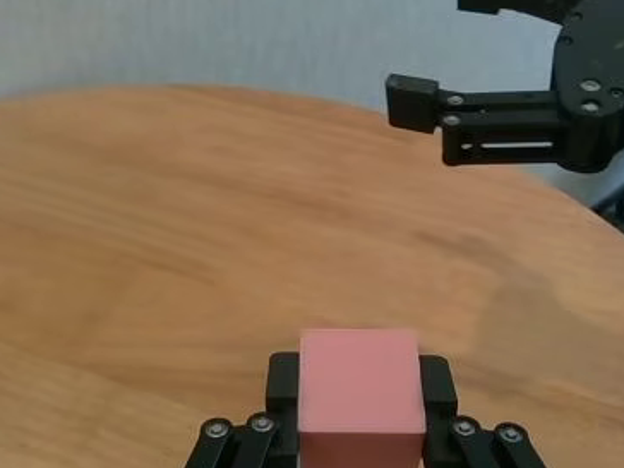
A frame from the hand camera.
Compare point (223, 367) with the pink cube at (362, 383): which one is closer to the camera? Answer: The pink cube at (362, 383) is the nearer one.
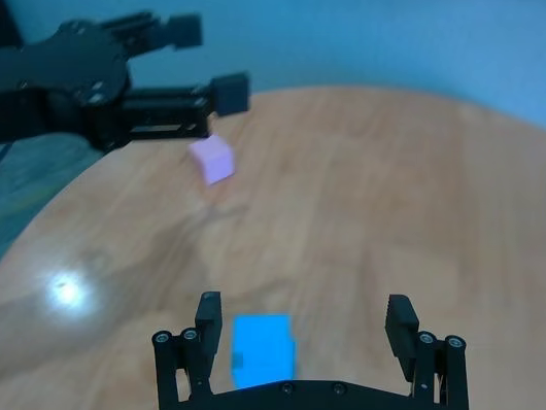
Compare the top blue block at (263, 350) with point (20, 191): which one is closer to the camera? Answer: The top blue block at (263, 350) is the nearer one.
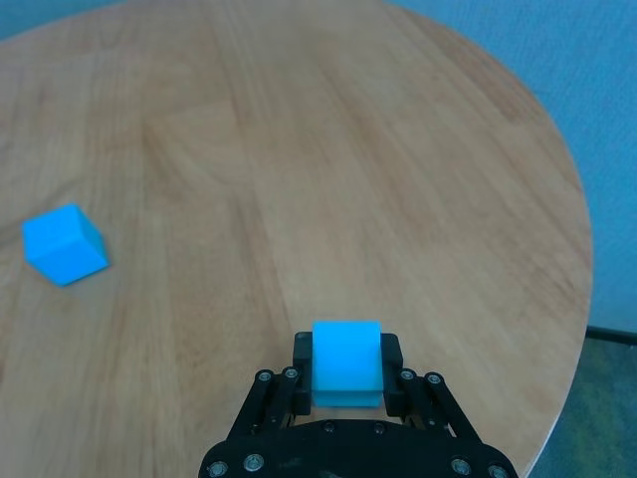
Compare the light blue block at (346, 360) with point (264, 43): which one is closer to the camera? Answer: The light blue block at (346, 360) is the nearer one.
